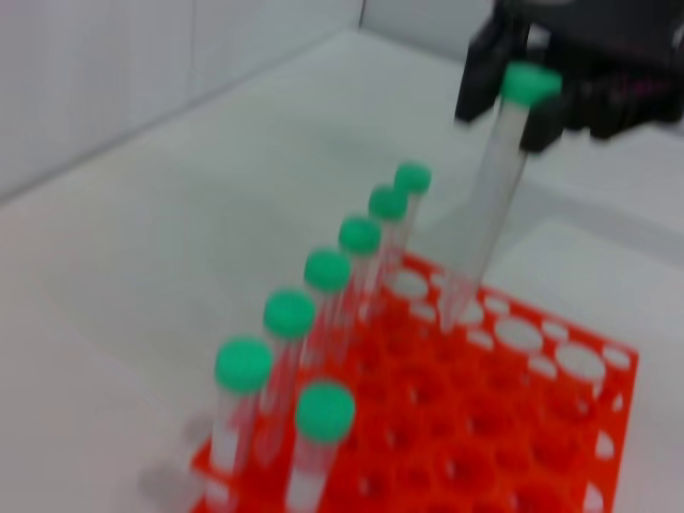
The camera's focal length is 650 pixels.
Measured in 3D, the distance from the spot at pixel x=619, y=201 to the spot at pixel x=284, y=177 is 33.2 centimetres.
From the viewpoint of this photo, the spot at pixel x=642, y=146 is 75.7 centimetres away.
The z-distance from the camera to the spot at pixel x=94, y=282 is 41.3 centimetres.
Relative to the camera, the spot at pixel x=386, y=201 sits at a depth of 33.8 centimetres.
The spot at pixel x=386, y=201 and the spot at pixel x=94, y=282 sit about 19.9 centimetres from each other.
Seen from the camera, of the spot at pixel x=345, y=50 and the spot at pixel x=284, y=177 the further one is the spot at pixel x=345, y=50.
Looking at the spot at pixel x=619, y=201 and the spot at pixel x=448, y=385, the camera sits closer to the spot at pixel x=448, y=385.
